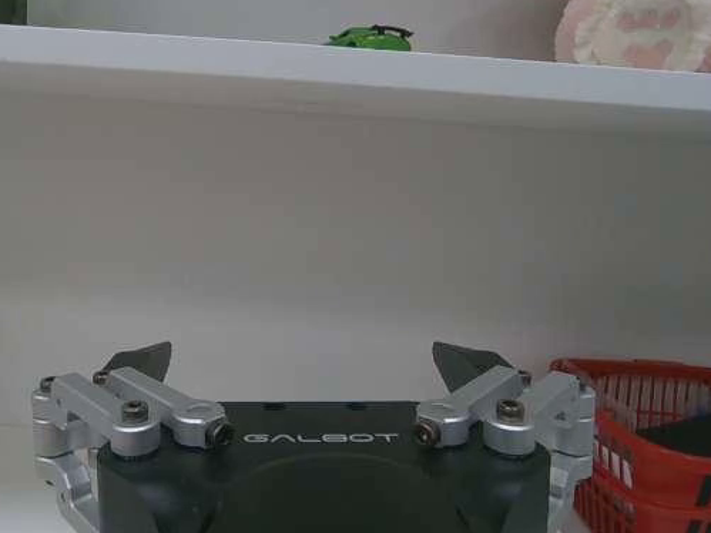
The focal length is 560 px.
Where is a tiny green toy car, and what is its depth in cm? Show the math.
Pixel: (371, 37)
Edge pixels: (334, 34), (410, 39)
Span in the image = sqrt((410 - 334)^2 + (39 - 34)^2) = 76 px
Actual span ≈ 4.7 cm
Distance = focal length * actual span / span in the image = 560 * 4.7 / 76 = 34.6 cm
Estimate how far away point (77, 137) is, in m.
0.52
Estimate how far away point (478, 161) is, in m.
0.51
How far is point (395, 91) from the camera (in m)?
0.29
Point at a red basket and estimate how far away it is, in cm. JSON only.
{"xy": [650, 449], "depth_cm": 37.3}
